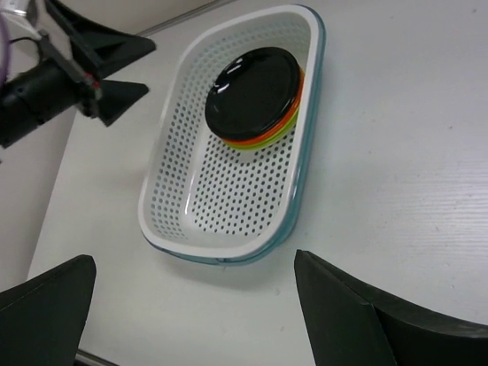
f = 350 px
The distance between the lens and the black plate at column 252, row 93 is 20 inches.
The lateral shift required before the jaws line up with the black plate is 3 inches right.
